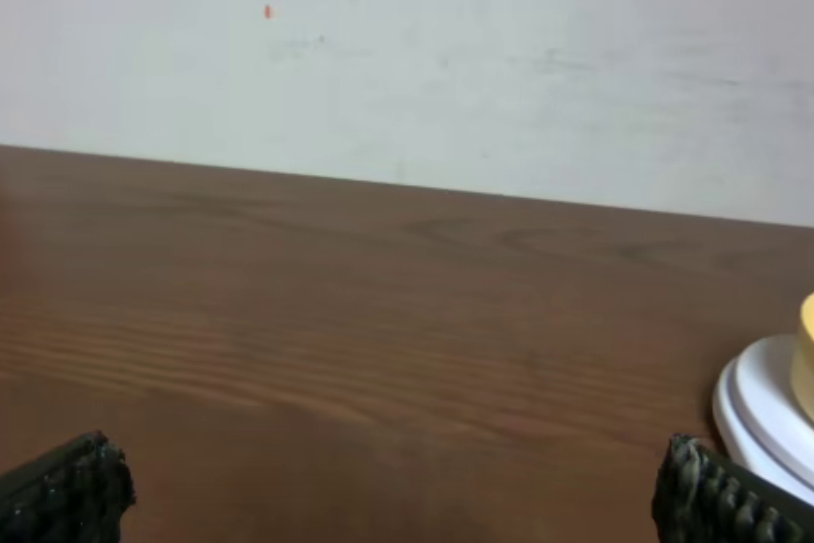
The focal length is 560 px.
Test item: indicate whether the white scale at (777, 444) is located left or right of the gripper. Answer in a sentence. With the gripper as reference, the white scale at (777, 444) sits to the right.
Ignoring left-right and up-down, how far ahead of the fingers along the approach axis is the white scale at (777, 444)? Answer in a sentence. Ignoring sideways offset, the white scale at (777, 444) is ahead of the fingertips along the gripper's axis by 146 mm.
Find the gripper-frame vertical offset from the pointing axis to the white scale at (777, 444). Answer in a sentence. For the arm to point straight at the white scale at (777, 444), its up/down shift in the gripper frame is 130 mm down.
